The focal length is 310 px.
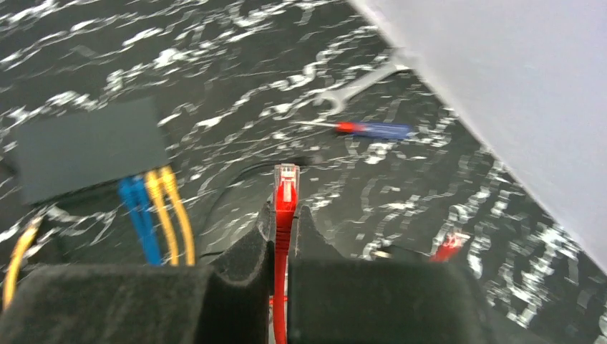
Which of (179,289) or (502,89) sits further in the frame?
(502,89)

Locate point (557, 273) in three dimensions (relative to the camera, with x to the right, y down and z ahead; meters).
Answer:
(0.393, 0.152, 0.476)

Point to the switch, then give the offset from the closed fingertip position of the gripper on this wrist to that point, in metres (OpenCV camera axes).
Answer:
(89, 147), offset (-0.252, -0.051, 0.223)

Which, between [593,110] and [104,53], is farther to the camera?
[104,53]

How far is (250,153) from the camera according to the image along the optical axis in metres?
0.440

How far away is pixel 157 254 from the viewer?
36.9 cm

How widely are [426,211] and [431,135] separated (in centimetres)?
13.6

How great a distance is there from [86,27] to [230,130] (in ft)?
0.868

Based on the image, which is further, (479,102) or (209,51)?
(479,102)

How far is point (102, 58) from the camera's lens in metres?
0.442

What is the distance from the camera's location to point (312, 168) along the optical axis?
1.483ft

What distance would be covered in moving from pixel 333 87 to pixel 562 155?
359 mm

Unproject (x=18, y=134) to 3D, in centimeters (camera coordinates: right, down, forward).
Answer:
(-33.6, -4.8, 36.1)

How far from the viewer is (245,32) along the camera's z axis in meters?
0.509

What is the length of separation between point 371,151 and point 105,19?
451 mm

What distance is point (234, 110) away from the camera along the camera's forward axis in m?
0.458

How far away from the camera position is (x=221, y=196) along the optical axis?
41.1 centimetres

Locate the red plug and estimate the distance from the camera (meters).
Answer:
[285,188], 0.144 meters

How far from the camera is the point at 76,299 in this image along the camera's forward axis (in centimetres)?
3.1
